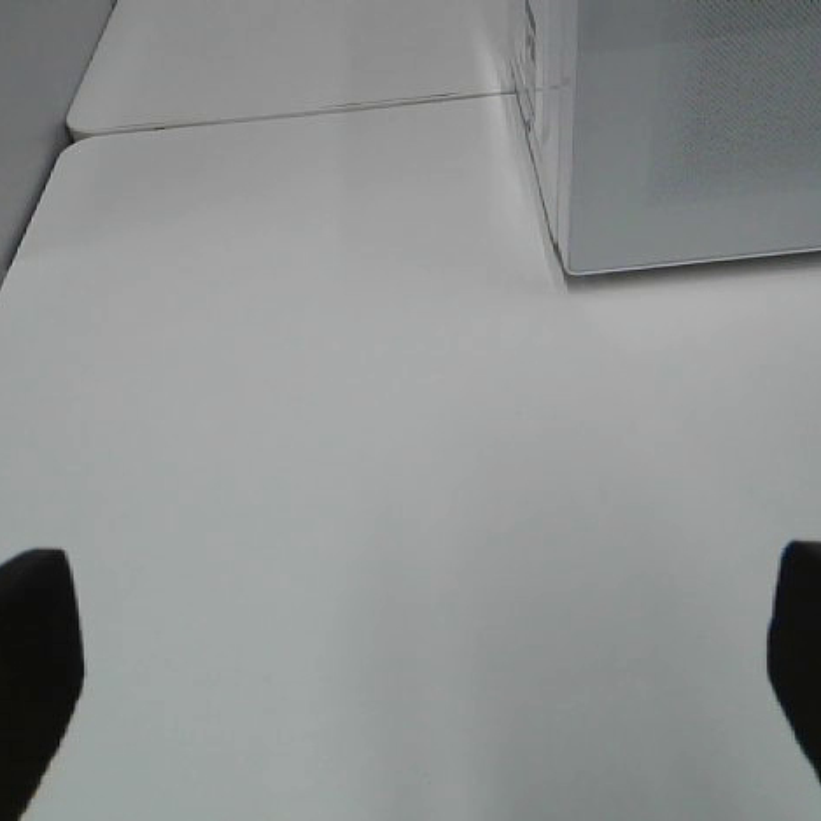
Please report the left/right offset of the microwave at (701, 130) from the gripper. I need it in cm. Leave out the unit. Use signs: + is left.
-14.6
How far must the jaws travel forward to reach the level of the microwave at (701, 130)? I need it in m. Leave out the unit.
0.362
